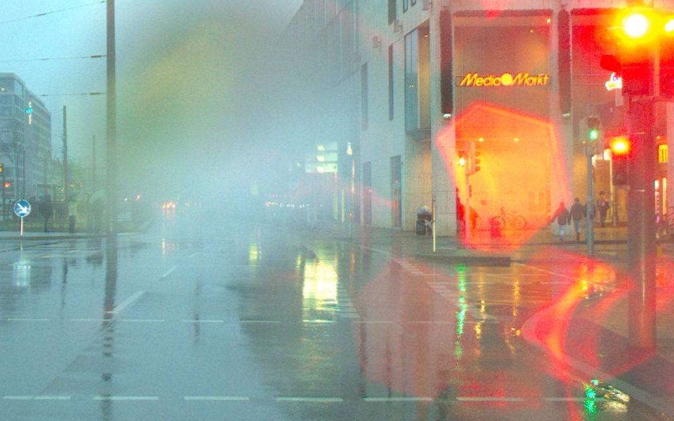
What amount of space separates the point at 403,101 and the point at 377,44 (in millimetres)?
5916

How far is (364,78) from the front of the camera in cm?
6219

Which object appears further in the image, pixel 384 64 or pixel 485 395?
pixel 384 64

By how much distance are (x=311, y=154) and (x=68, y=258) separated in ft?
68.0

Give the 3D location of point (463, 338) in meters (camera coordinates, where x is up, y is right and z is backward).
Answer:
(-5.67, 5.82, -49.34)

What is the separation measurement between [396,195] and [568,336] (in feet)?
148

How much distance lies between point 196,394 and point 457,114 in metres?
42.2

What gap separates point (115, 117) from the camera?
147 feet

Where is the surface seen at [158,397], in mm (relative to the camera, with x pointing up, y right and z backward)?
(-1364, -1359, -7925)

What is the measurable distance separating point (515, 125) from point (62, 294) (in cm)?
2251

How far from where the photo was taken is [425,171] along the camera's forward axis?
51.7 meters

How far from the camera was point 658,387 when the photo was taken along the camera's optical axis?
885cm

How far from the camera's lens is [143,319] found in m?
12.9

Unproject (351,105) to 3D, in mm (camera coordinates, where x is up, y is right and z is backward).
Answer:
(5402, 738, -56934)

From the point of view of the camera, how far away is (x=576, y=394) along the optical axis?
8.58m

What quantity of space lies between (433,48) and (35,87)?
1751 centimetres

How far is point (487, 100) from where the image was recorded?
49.4 metres

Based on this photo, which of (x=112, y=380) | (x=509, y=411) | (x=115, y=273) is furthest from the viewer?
(x=115, y=273)

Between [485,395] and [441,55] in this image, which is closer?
[485,395]

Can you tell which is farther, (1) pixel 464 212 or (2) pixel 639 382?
(1) pixel 464 212

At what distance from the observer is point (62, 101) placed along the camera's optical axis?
1513 inches

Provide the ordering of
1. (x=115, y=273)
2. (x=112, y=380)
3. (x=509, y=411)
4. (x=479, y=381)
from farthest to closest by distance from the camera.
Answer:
(x=115, y=273)
(x=479, y=381)
(x=112, y=380)
(x=509, y=411)

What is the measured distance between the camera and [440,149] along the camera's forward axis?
4581 centimetres
